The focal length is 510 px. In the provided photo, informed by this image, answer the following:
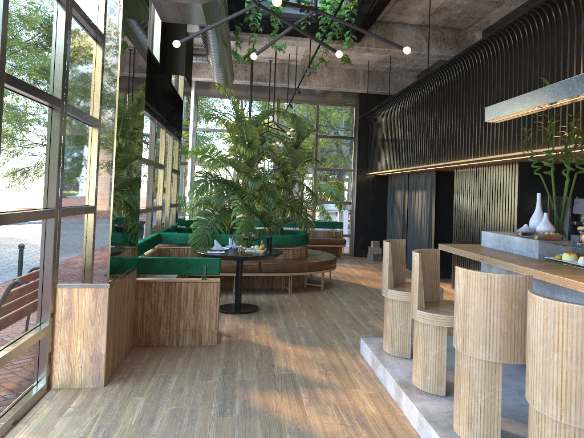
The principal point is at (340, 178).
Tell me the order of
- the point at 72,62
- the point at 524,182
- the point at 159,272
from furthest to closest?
the point at 524,182
the point at 159,272
the point at 72,62

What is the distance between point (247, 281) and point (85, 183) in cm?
433

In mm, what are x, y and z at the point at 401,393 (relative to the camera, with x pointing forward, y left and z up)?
(3604, -440, -1528)

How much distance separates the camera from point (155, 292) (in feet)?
16.0

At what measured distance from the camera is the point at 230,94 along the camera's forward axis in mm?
8780

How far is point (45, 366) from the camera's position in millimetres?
3706

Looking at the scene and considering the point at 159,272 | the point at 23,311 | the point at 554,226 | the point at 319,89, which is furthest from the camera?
the point at 319,89

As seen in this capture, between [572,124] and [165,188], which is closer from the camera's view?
[572,124]

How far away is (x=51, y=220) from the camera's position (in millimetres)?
3734

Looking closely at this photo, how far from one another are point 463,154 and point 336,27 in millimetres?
2868

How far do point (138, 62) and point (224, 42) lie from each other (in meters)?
2.58

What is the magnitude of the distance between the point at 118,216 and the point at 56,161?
0.63m

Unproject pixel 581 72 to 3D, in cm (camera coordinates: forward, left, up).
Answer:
(472, -224, 99)

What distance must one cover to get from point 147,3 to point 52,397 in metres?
3.49

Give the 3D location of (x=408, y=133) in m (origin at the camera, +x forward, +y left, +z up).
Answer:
(9.55, -1.28, 0.85)

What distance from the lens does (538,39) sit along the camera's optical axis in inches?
213

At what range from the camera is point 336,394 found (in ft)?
12.6

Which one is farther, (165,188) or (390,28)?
(390,28)

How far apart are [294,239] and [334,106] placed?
533cm

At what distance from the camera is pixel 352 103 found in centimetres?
1262

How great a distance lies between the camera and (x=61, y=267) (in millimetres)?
3805

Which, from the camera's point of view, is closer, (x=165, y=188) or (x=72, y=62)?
(x=72, y=62)

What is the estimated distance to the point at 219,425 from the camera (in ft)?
10.7
